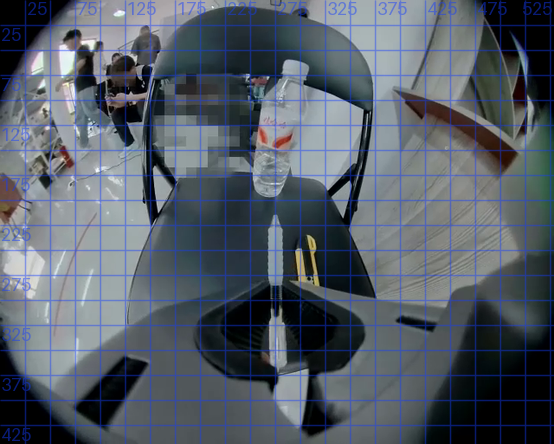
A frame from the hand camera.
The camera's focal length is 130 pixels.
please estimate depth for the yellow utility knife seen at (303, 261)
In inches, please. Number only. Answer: 7.9
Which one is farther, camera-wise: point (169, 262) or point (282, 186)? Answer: point (282, 186)
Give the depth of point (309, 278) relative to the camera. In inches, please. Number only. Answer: 7.3
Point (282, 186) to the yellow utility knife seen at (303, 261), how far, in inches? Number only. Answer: 6.1
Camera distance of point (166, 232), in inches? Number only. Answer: 7.4
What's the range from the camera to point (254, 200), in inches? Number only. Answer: 10.4
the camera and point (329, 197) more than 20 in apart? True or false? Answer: False.
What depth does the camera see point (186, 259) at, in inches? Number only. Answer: 6.7
